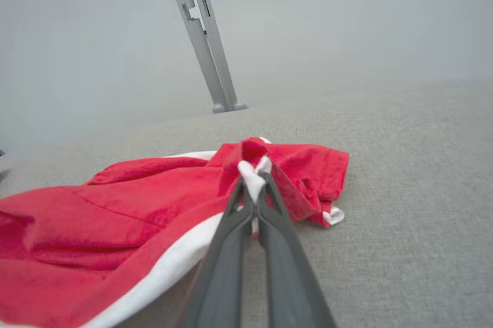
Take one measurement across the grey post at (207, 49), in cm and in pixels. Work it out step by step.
Real size ≈ 7.6 cm
Edge pixels: (195, 54), (222, 45)
Size in the image = √((222 - 195)² + (54 - 45)²) = 28 px
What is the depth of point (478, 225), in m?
0.172
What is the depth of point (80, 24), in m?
0.596
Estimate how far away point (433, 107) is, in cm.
28.9
